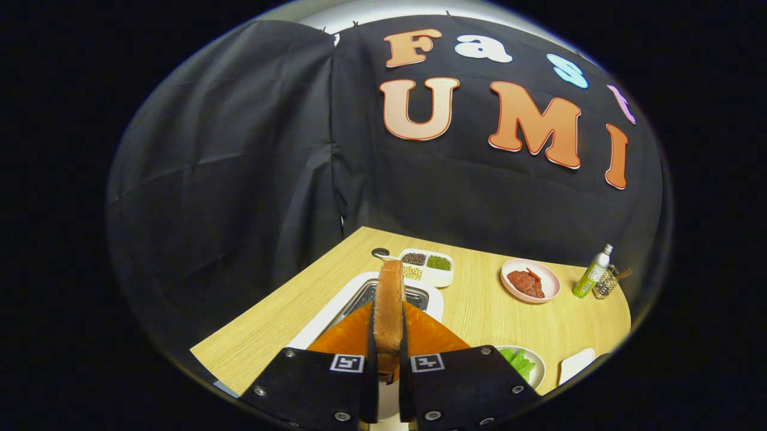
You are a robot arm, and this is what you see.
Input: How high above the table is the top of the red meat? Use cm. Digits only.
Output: 4.1
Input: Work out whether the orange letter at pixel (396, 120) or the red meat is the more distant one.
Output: orange letter
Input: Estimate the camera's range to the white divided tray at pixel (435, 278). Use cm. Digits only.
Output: 47.2
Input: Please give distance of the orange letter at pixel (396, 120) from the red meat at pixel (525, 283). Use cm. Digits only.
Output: 82.2
